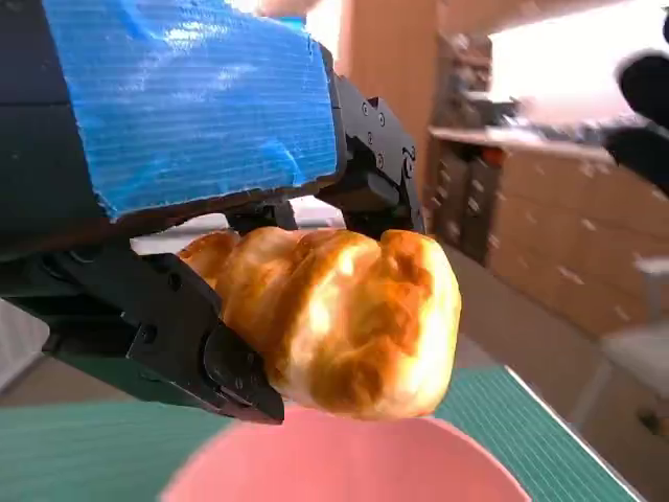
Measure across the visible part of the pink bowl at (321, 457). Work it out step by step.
True size ≈ 17.5 cm
Edge pixels: (195, 454), (489, 454)
Size in the image = 489 − 195 = 294 px
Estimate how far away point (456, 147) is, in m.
3.00
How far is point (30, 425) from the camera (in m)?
0.38
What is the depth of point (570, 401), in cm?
154.4
